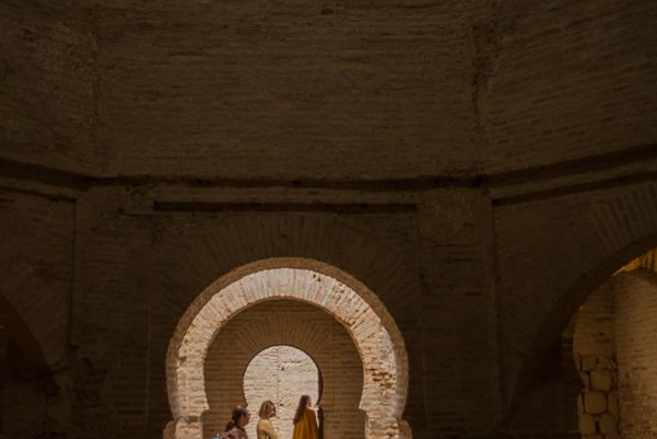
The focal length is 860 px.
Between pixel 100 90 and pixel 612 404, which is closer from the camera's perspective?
pixel 100 90

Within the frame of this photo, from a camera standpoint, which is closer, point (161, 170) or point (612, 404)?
point (161, 170)

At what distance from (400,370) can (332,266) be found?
3.92 ft

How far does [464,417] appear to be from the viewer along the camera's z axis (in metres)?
8.23

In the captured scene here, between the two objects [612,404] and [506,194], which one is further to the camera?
[612,404]

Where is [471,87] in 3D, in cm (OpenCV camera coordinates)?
(142, -132, 859)

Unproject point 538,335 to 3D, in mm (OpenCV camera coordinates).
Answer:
(1928, 1061, 8102)

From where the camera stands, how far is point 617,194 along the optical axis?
7.78 metres

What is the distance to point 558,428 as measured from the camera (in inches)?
327

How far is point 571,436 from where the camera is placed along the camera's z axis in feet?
27.2

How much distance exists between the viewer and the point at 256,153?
334 inches

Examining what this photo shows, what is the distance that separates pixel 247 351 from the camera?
15.1 meters

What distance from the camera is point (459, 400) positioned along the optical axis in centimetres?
825

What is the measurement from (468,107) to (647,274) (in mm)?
2905

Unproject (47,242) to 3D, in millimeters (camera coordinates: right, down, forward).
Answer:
(-2621, 212, 7967)

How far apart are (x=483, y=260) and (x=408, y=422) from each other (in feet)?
5.54

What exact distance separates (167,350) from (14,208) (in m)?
1.93

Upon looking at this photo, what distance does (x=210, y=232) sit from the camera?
839 centimetres

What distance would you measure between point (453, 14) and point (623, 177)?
234 centimetres

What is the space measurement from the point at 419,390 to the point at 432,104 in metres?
2.78

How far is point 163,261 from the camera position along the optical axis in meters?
8.29
